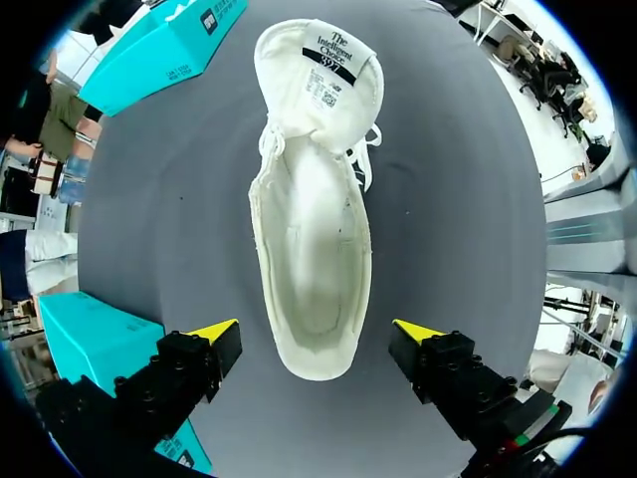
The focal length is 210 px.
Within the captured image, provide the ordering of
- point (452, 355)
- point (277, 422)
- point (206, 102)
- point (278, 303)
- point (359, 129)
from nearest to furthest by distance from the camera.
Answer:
point (452, 355)
point (359, 129)
point (278, 303)
point (277, 422)
point (206, 102)

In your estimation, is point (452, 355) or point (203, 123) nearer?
point (452, 355)

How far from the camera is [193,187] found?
0.736ft

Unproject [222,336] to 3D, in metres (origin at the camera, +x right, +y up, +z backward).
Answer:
(-0.043, -0.042, -0.082)

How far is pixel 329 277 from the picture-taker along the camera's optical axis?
182mm

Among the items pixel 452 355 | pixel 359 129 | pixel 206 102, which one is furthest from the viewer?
pixel 206 102

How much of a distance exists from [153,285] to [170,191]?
12.9cm

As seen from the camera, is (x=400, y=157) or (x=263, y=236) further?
(x=400, y=157)

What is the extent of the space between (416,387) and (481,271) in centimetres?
23.5

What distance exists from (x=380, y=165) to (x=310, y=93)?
13.9 centimetres

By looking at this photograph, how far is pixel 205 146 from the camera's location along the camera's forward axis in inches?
8.91

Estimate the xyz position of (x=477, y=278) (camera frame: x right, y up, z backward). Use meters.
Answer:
(0.211, -0.045, -0.215)

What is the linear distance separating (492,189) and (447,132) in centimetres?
10.6

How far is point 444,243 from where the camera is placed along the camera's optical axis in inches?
8.58

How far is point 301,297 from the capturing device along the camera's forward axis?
179mm

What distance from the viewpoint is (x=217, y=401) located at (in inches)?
8.34

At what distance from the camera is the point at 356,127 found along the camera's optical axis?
0.349ft

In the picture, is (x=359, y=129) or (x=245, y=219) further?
(x=245, y=219)

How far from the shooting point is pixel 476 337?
212 millimetres

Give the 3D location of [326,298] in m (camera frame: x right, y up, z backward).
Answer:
(0.009, -0.047, -0.180)

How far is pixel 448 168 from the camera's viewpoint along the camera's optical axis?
8.73 inches

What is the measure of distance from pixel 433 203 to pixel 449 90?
0.742 ft

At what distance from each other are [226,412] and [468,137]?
540mm
